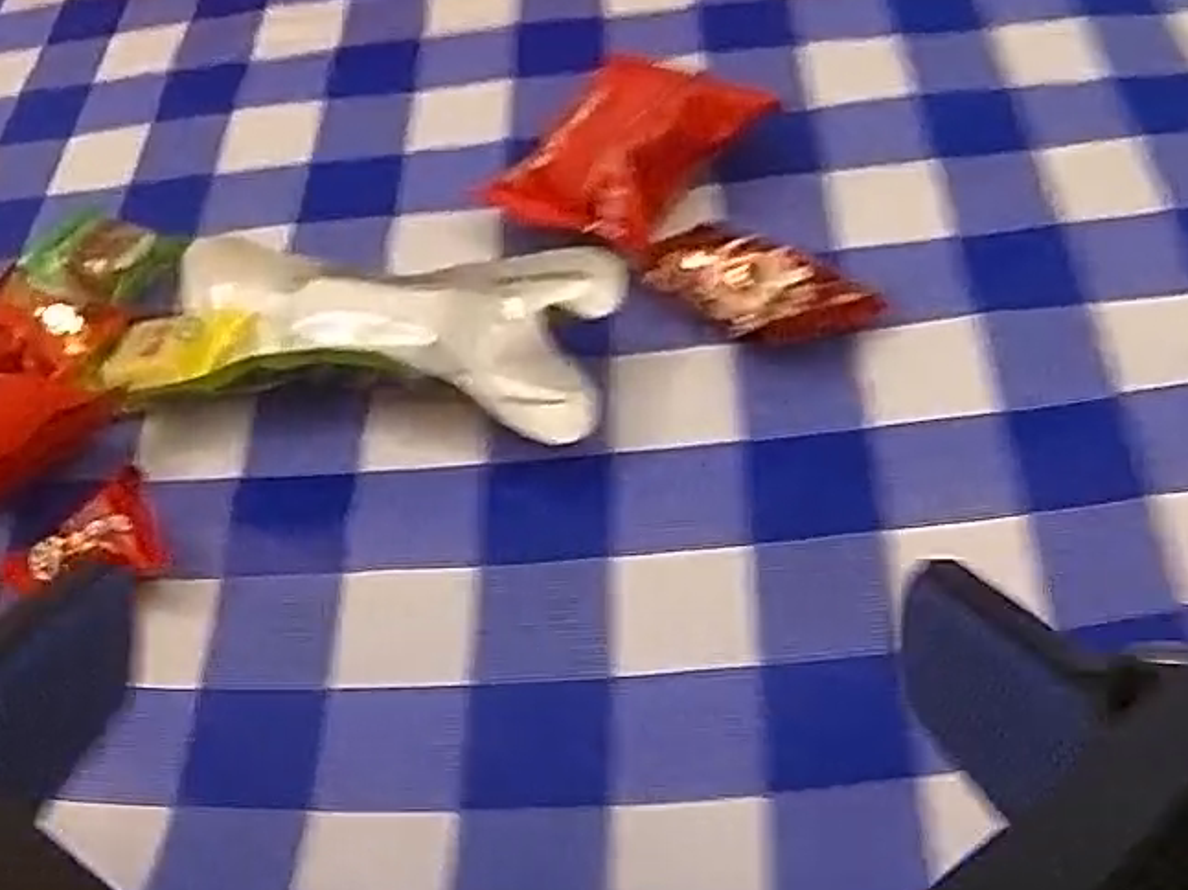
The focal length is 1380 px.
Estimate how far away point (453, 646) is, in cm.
26.1
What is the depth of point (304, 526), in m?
0.288
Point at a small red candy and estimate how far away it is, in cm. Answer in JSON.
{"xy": [635, 142], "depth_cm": 32.2}
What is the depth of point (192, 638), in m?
0.272
